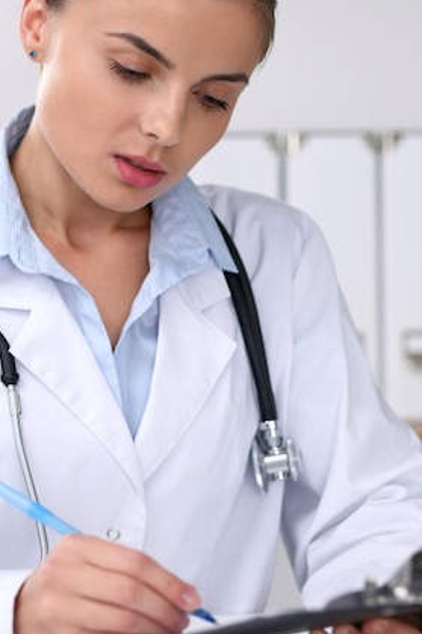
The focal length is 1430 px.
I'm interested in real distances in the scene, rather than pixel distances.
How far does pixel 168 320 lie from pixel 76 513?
22 centimetres

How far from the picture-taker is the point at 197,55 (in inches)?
49.2

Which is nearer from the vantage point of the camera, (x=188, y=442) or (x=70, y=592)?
(x=70, y=592)

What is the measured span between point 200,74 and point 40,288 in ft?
0.90

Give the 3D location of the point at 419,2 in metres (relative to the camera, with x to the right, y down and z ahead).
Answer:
(0.39, -0.59, 2.71)

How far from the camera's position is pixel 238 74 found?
1.30 meters

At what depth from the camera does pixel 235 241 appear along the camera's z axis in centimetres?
157

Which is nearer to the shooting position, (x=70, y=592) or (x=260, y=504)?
(x=70, y=592)

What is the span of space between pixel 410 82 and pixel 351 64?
0.12 m

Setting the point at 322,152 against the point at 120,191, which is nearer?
the point at 120,191

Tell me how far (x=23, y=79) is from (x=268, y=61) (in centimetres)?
45

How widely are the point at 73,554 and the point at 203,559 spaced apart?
0.48 metres

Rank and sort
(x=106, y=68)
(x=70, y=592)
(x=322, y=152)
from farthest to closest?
1. (x=322, y=152)
2. (x=106, y=68)
3. (x=70, y=592)

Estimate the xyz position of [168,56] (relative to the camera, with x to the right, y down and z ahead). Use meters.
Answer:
(-0.04, -0.23, 1.24)

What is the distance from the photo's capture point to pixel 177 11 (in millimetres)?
1248

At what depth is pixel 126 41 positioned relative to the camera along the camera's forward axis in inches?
49.2

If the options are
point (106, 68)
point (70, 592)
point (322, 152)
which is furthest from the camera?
point (322, 152)

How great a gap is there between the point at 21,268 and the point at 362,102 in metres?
1.44

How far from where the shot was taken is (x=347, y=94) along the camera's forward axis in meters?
2.69

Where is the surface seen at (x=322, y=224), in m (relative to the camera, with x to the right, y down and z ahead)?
(0.19, -0.16, 2.44)

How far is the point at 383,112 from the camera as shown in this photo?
8.83 feet

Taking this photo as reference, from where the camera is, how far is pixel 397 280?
2.48 metres

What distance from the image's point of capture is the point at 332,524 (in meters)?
1.43
